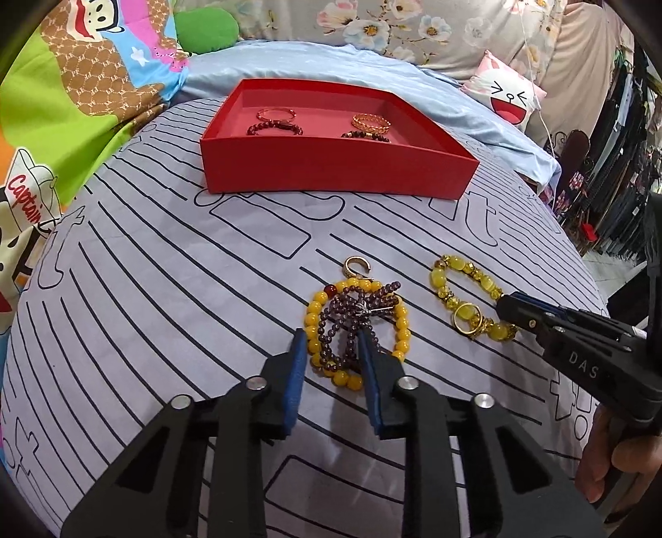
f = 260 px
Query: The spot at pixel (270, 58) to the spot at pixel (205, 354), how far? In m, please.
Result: 0.739
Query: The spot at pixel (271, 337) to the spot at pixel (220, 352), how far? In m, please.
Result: 0.028
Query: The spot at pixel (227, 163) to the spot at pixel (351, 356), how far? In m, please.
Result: 0.152
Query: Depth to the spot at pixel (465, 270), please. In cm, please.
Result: 17.7
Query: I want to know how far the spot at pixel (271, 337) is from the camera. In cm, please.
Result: 12.6
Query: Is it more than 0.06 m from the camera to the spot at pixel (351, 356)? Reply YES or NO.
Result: YES
